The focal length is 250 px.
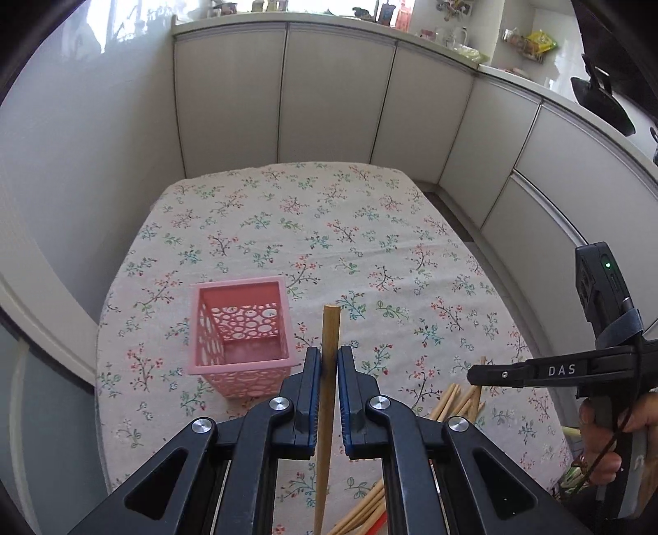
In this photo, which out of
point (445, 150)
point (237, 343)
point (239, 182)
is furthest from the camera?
point (445, 150)

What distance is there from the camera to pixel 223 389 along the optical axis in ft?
0.653

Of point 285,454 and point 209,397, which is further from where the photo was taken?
point 209,397

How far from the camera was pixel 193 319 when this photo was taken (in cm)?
17.1

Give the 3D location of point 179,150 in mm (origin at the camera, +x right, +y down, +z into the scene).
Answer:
(-599, -552, 762)

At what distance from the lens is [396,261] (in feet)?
1.290

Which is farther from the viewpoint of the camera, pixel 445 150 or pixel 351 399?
pixel 445 150

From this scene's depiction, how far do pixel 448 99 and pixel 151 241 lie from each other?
1194mm

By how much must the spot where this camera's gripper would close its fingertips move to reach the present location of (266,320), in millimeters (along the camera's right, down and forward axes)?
(-64, -4, 116)

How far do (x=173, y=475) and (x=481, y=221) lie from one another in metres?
1.180

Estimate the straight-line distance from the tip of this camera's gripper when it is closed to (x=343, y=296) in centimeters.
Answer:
20.5

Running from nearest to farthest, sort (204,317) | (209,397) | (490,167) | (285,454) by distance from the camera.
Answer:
1. (285,454)
2. (204,317)
3. (209,397)
4. (490,167)

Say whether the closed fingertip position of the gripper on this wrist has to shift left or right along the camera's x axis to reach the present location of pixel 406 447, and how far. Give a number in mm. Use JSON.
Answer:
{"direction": "right", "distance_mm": 21}

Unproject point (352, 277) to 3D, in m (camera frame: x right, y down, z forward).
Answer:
(0.032, -0.016, 0.361)

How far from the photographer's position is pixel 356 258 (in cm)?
38.6

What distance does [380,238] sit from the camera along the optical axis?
422mm

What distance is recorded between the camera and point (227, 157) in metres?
0.866

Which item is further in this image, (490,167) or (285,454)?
(490,167)

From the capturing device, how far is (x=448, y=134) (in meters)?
0.936

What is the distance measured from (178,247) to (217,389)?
25.9cm

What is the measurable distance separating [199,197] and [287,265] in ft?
0.850

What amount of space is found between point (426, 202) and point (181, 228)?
50.5 centimetres

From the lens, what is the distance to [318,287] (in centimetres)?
34.0

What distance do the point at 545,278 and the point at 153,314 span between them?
104.1 cm

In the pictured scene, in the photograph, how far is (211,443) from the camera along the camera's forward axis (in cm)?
6.0

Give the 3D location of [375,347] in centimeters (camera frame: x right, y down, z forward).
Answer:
(5.4, 7.0, 29.4)

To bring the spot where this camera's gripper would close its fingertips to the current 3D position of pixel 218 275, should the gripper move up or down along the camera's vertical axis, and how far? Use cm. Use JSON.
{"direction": "up", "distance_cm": 5.3}
